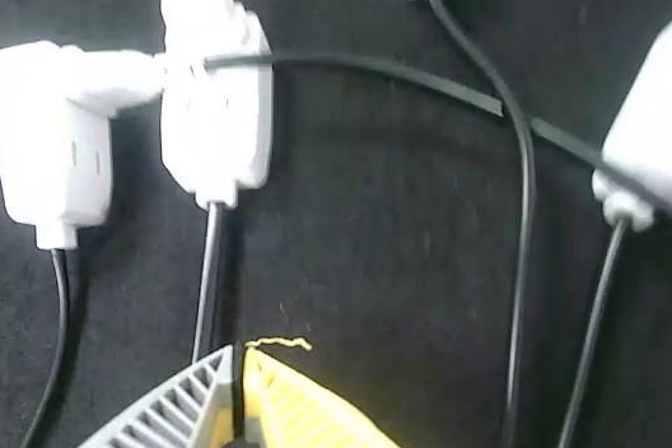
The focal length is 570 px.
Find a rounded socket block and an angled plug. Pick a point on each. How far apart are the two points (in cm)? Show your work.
Rounded socket block: pixel (215, 101), depth ≈ 16.7 cm
Angled plug: pixel (52, 144), depth ≈ 16.6 cm
Difference in the image plane ≈ 4.8 cm
Depth difference = 16.7 - 16.6 = 0.1 cm
Total distance = sqrt(difference in the image plane^2 + depth difference^2) = sqrt(4.8^2 + 0.1^2) = 4.8 cm
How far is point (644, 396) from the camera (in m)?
0.142
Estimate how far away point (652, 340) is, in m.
0.145
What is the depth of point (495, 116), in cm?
17.1
